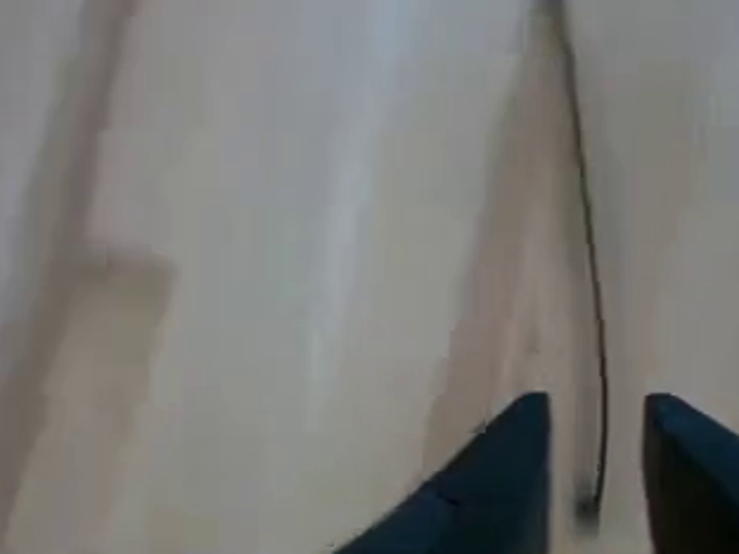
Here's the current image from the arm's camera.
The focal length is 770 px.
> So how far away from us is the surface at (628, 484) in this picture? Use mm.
174 millimeters.
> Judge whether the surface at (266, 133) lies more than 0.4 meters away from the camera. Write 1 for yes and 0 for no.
0
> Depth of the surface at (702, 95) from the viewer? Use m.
0.187 meters.
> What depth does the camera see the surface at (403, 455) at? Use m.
0.184 meters.
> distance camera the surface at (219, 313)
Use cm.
19.7 centimeters.
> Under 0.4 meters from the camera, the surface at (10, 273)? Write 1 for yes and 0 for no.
1
